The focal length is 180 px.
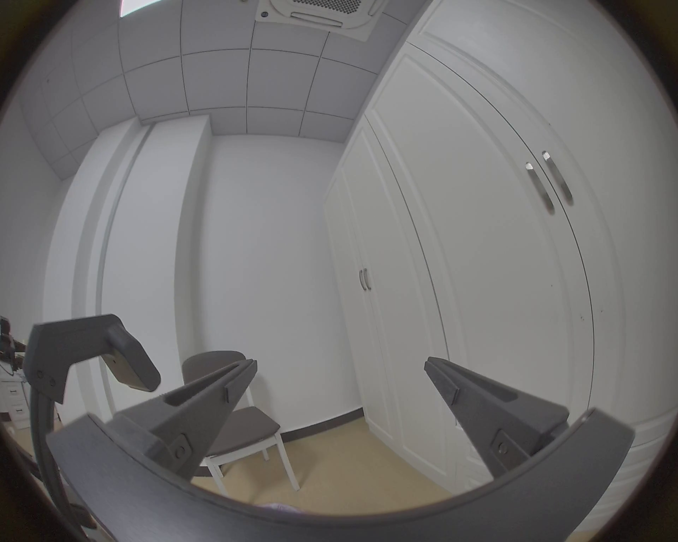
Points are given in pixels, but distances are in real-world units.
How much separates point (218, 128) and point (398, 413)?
276.4 centimetres

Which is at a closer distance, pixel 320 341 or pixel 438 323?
pixel 438 323

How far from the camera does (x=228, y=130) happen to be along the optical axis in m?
1.459

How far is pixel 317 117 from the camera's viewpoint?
1.629m

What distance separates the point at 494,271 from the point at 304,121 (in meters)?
2.223

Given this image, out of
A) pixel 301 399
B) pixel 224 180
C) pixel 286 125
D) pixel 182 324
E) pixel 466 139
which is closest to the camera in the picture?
pixel 466 139

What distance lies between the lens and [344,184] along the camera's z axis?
1007 millimetres

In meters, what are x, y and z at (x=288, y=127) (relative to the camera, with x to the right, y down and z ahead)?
(-0.561, -1.601, 1.679)

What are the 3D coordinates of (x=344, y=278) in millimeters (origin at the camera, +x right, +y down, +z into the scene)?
(35, 45, 1156)

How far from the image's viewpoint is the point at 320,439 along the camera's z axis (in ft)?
3.416

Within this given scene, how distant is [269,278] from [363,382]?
987 millimetres

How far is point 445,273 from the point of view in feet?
1.587

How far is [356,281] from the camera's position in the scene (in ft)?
3.326

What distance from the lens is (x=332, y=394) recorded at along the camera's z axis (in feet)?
4.103

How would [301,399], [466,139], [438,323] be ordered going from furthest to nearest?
1. [301,399]
2. [438,323]
3. [466,139]

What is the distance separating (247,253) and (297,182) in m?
0.855

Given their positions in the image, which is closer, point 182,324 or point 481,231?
point 481,231

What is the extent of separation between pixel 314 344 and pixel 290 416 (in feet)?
1.905

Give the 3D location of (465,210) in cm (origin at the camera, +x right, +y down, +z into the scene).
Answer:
(32.3, -15.7, 39.9)

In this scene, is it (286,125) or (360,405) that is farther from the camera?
(286,125)

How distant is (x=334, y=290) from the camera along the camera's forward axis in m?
1.488

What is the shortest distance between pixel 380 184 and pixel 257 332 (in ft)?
3.938

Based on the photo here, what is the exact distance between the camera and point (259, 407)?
3.411 feet
